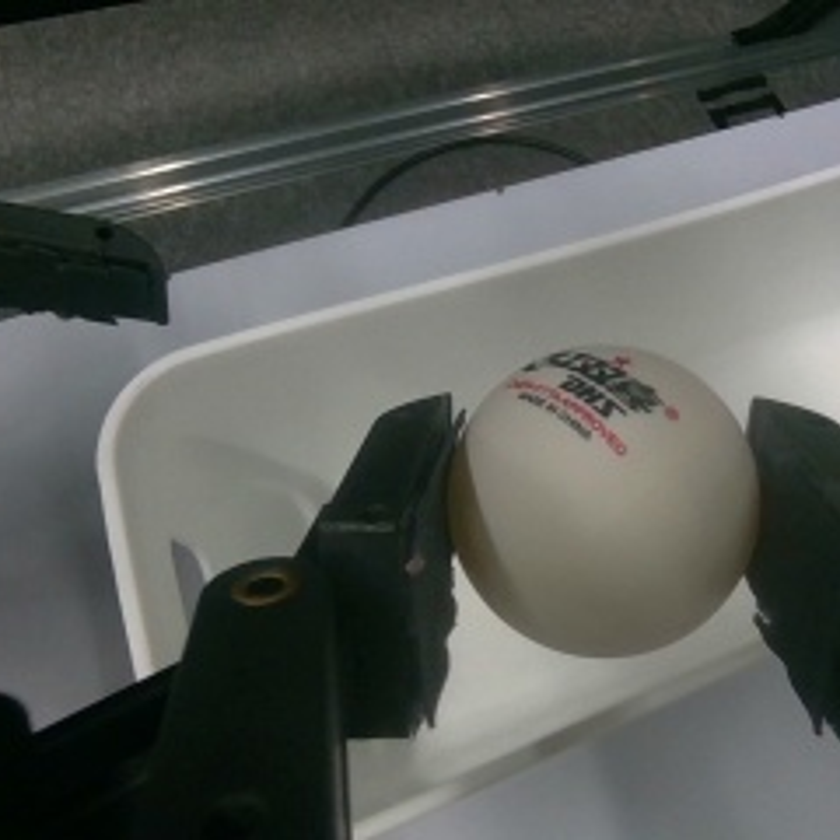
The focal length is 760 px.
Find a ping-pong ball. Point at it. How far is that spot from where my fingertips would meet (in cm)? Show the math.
Where the fingertips would meet: at (583, 463), depth ≈ 11.2 cm
Ping-pong ball: at (558, 502), depth ≈ 8.0 cm
Forward = object depth − fingertip depth = 8.0 − 11.2 = -3.2 cm
Right of the fingertips ≈ -0.5 cm
Down from the fingertips ≈ 0.2 cm
Total distance = √(forward² + right² + down²) = √((-3.2)² + (-0.5)² + 0.2²) = 3.2 cm
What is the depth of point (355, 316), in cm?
16.2
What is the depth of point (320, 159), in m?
1.105
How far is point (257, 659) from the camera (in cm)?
6.0
